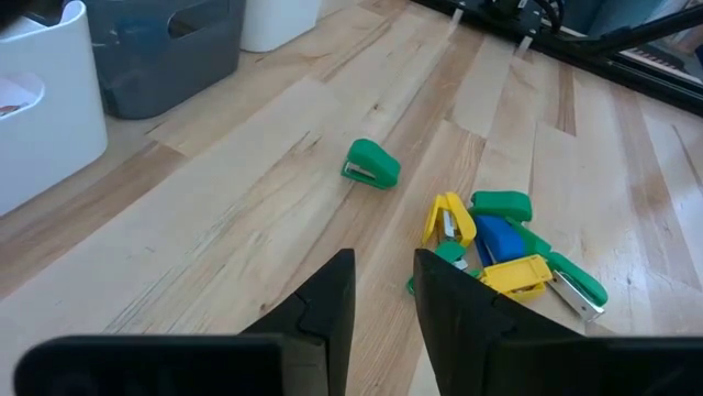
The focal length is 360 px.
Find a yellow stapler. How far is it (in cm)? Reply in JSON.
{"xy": [450, 218], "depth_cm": 22.4}
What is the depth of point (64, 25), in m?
0.155
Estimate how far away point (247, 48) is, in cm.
32.9
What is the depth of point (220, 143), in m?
0.244
